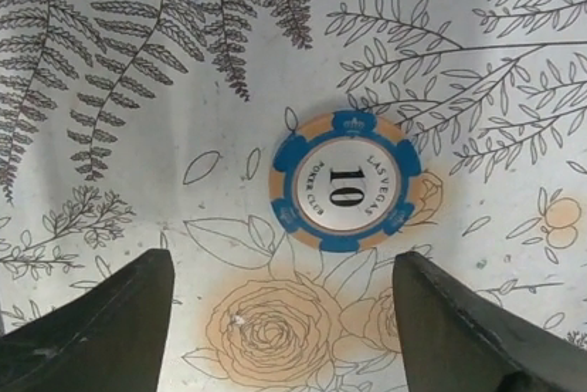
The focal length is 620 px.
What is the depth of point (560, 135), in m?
0.16
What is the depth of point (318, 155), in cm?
15.5
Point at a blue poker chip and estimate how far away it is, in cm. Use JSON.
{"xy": [348, 164], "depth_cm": 15.7}
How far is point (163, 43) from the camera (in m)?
0.14
